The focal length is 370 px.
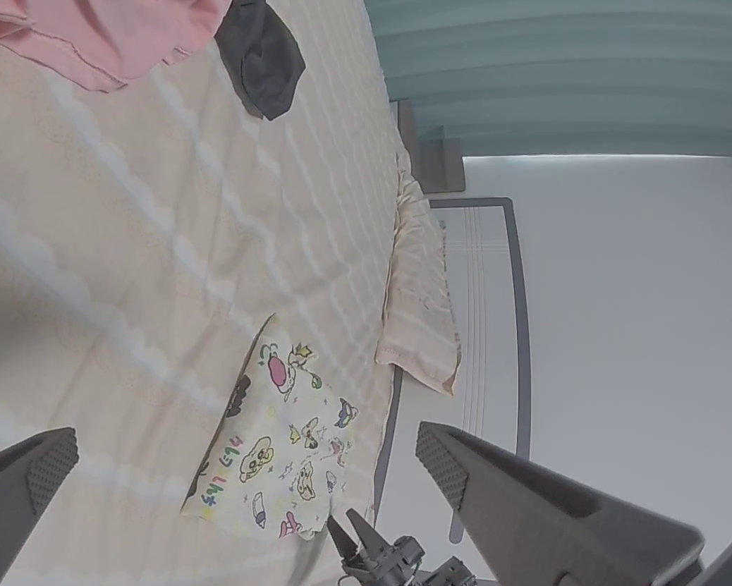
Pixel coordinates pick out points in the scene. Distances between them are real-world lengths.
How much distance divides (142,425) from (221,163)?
210 mm

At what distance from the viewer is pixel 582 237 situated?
1.479m

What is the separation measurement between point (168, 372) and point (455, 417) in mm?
1116

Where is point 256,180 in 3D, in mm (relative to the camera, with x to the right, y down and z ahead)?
(-101, -108, 326)

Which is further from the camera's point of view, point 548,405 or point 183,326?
point 548,405

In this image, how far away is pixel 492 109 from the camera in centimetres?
161.8

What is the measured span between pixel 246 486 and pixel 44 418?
0.198 meters

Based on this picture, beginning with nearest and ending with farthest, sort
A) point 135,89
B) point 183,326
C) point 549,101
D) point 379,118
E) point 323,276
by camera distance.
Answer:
point 135,89
point 183,326
point 323,276
point 379,118
point 549,101

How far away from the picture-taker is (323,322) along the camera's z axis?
1.755 feet

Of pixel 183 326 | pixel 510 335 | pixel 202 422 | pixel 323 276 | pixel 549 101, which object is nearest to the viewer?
pixel 183 326

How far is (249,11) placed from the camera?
0.268 metres

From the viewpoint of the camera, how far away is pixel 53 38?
107mm

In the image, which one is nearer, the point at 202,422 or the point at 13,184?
the point at 13,184

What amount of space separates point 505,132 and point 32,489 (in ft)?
6.612

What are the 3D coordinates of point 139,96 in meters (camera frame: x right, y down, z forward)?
(-0.137, -0.126, 0.179)

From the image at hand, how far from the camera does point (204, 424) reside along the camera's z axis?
10.52 inches

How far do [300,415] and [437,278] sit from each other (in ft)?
3.307

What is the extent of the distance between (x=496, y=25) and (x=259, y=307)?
1.506 m

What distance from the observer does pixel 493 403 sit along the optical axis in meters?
1.197

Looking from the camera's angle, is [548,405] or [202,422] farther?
[548,405]

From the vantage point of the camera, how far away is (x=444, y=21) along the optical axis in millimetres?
1239

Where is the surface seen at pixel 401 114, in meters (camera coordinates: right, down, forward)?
(0.200, -0.817, 1.631)

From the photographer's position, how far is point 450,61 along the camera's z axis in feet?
4.597
